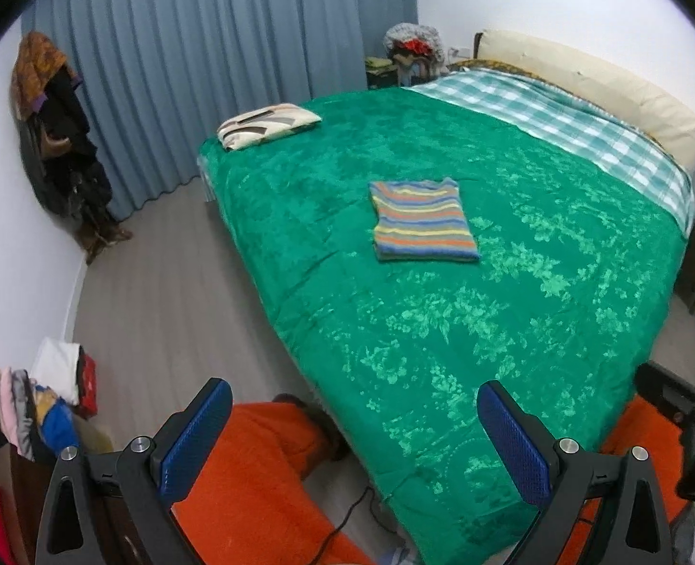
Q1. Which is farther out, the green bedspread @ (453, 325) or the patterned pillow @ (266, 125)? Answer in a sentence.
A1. The patterned pillow is the farther one.

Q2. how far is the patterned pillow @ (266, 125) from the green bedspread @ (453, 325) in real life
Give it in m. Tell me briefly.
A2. 1.141 m

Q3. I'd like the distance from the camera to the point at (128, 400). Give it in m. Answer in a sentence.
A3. The camera is 0.866 m from the point at (128, 400).

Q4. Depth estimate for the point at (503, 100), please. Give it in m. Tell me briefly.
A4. Approximately 1.323 m.

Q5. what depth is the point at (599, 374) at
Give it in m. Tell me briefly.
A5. Estimated at 0.309 m.

